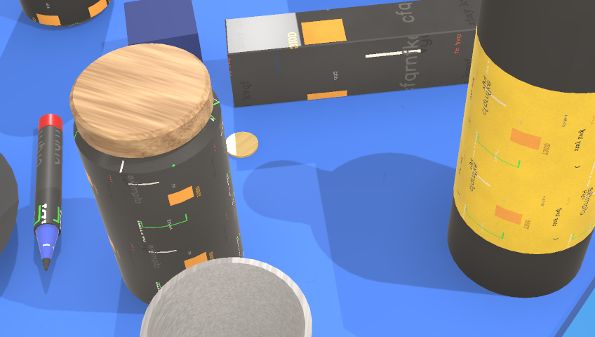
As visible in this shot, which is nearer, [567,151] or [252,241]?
[567,151]

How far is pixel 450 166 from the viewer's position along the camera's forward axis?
51.9 cm

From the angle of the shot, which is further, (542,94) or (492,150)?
(492,150)

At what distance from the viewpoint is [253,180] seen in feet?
1.702

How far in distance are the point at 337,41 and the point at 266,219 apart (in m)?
0.123

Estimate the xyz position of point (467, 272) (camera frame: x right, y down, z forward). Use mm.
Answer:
(93, 57, 462)

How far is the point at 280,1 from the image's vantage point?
0.637 meters

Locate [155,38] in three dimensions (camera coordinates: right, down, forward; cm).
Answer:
(-9.1, -8.3, 54.3)

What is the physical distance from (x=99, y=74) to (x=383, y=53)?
0.215 m

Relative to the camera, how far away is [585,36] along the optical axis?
0.321 meters

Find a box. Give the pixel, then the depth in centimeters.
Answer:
[351,50], 53.5 centimeters

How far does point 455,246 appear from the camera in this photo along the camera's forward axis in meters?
0.464

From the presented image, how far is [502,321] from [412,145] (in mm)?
134

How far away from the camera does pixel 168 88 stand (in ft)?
1.234

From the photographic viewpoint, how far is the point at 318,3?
0.633m

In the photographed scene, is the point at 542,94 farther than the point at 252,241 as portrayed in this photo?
No

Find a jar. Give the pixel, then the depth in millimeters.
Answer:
(156, 162), 370 millimeters

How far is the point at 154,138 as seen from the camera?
36.0cm

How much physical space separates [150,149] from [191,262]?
0.083 m
